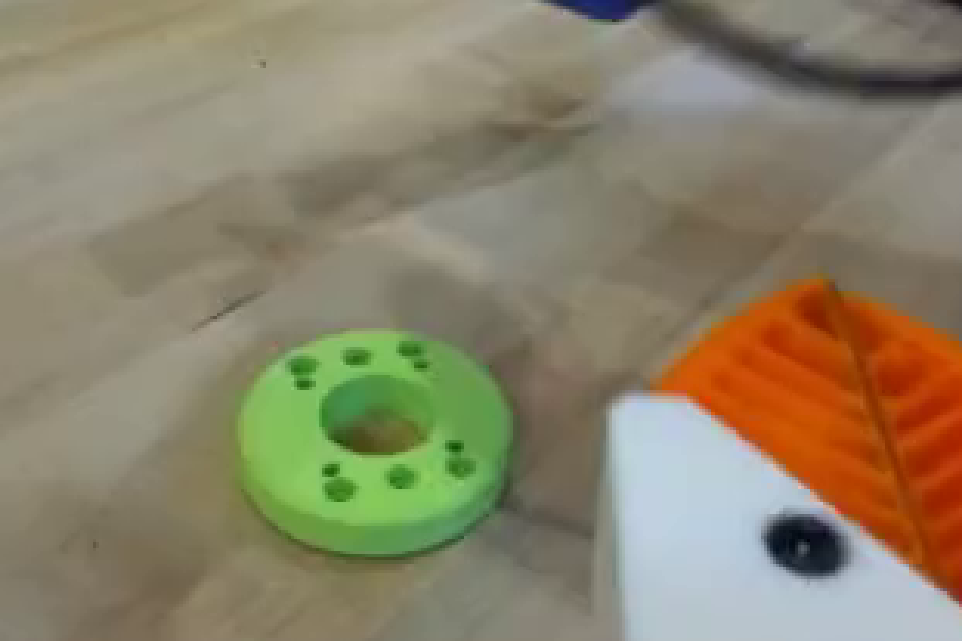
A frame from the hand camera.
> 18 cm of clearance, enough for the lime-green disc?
Yes
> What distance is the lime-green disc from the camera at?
38.9 cm
